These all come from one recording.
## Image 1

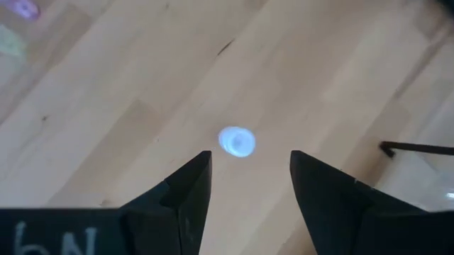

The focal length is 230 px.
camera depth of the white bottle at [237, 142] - 284 millimeters.
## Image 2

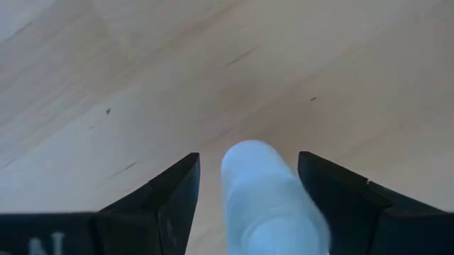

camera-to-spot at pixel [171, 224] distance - 69 millimeters.
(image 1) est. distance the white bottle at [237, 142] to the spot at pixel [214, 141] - 34 millimeters.
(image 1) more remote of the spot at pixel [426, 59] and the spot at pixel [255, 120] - The spot at pixel [426, 59].
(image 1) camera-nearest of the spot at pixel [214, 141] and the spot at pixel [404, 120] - The spot at pixel [214, 141].
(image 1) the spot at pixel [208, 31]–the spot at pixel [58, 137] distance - 224 millimeters.
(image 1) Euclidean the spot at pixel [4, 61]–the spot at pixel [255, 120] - 303 millimeters.
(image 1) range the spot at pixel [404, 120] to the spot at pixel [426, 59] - 105 millimeters.
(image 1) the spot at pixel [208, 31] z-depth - 297 millimeters.
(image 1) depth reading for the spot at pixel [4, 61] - 255 millimeters.
